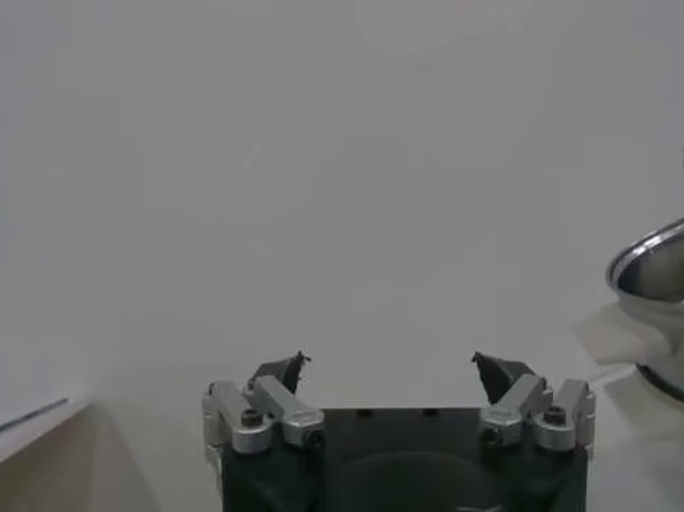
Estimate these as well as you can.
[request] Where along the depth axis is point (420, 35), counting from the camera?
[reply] About 597mm from the camera.
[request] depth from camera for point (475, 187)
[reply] 617mm.
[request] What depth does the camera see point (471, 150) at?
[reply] Roughly 610mm from the viewpoint.
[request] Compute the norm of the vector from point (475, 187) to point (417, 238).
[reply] They're about 105mm apart.
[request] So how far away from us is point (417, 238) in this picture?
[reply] 632mm from the camera.
